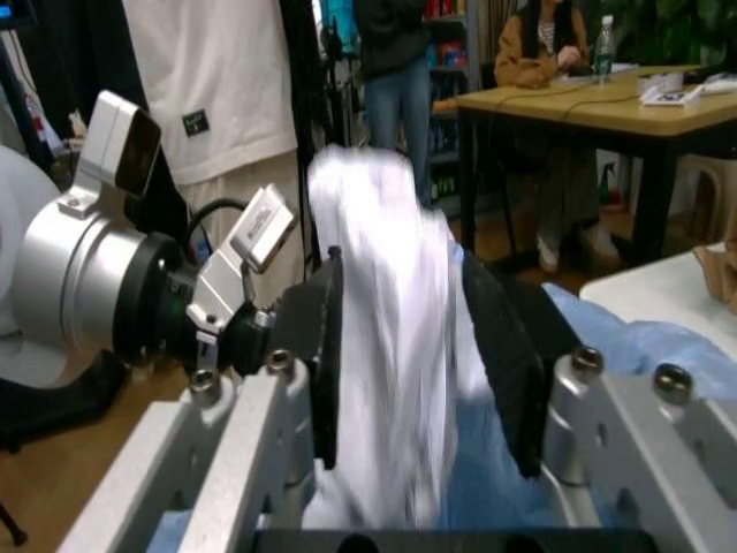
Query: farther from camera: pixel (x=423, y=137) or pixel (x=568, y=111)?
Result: Pixel (x=423, y=137), it's more distant.
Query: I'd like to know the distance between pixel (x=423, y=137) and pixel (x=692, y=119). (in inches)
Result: They're about 60 inches apart.
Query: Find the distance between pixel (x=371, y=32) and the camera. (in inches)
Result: Depth: 82 inches.
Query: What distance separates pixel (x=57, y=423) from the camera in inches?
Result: It's about 61 inches away.
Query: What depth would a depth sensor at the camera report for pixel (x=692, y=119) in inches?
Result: I'd say 34 inches.
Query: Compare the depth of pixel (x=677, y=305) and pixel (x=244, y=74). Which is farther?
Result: That would be pixel (x=244, y=74).
